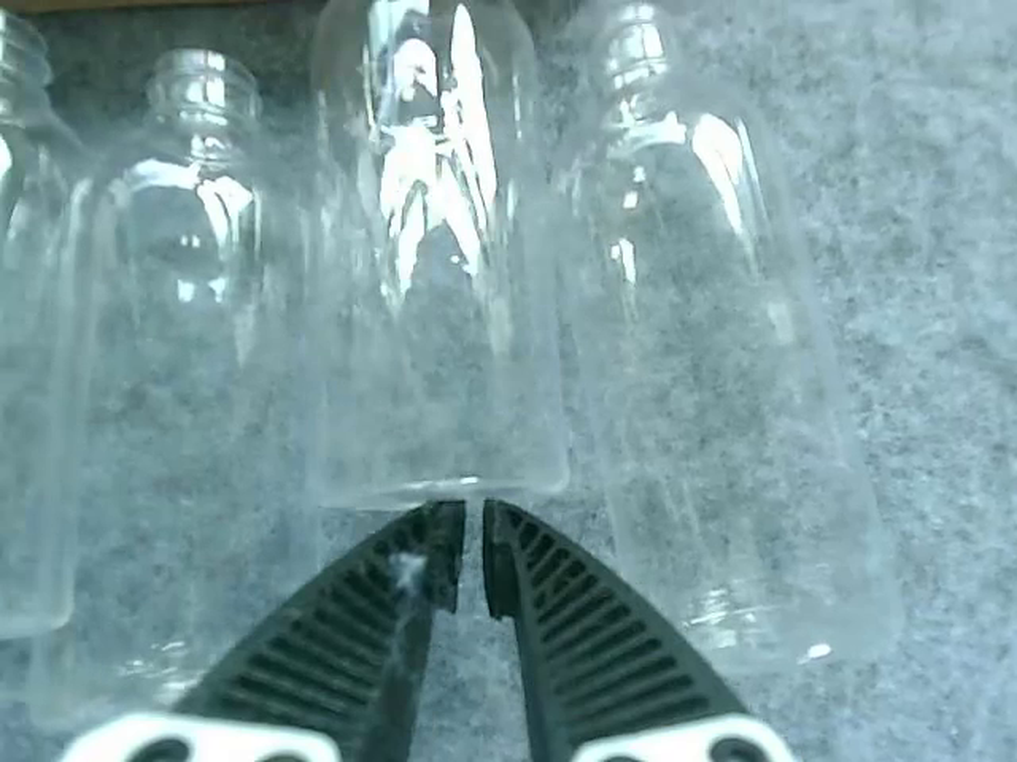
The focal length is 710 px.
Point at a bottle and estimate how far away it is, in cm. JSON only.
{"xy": [742, 507], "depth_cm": 14.0}
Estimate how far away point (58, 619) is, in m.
0.135
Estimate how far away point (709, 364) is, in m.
0.145
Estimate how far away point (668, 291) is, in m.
0.148
